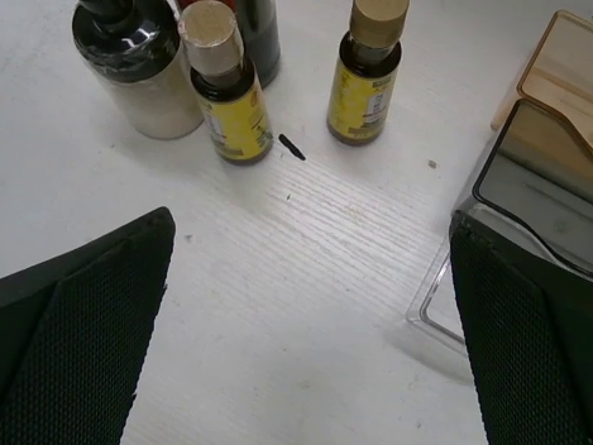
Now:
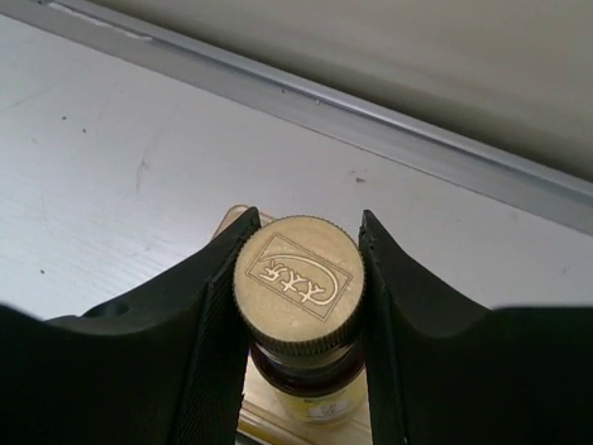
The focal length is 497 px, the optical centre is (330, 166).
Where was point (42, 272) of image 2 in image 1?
hidden
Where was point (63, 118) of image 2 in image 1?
out of view
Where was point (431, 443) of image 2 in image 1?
on the gripper
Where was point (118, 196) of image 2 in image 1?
[429, 10]
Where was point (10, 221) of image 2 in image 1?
hidden
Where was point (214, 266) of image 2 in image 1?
on the gripper
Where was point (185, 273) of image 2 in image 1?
on the gripper
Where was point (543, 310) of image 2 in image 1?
on the gripper
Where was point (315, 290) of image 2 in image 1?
out of view
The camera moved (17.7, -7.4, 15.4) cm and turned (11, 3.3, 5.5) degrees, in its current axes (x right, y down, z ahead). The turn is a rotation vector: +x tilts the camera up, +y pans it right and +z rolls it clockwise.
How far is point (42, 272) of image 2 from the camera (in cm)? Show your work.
Match in image 1: hidden, so can't triangulate
Depth ≈ 26.8 cm
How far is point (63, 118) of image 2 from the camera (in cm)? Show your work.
Match in image 1: out of view, so can't triangulate
Depth ≈ 31.9 cm
